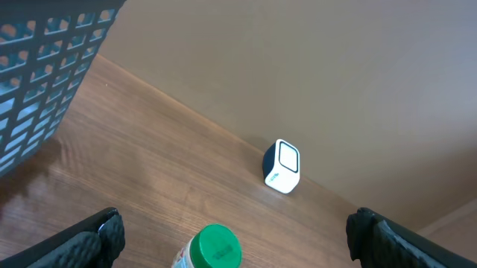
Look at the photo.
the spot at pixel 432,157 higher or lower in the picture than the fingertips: higher
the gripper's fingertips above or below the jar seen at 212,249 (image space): above
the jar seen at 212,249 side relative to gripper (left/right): left
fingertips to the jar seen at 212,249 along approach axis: 7.5 centimetres
